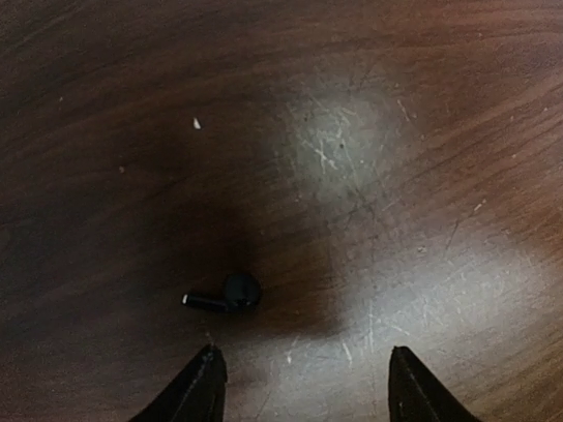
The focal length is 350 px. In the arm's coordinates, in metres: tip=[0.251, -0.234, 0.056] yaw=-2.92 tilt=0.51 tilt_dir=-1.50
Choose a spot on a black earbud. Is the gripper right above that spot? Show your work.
Black earbud: pixel (242, 290)
Where the gripper would land: (297, 319)
Gap right in the picture ~ -0.021 m
Gap up in the picture ~ 0.014 m
Picture right, in the arm's axes = (cos(yaw), sin(yaw)) = (cos(-2.92), sin(-2.92)) = (-0.976, -0.220)
Picture up, in the arm's axes = (-sin(yaw), cos(yaw)) = (0.220, -0.976)
Move = gap right * picture right + gap up * picture up = -0.021 * (-0.976, -0.220) + 0.014 * (0.220, -0.976) = (0.024, -0.009) m
New position = tip + move = (0.251, -0.234) + (0.024, -0.009) = (0.275, -0.243) m
Distance to move = sqrt(0.024**2 + (-0.009)**2) = 0.026 m
Lined up (within 0.02 m)? 0.026 >= 0.02, so no
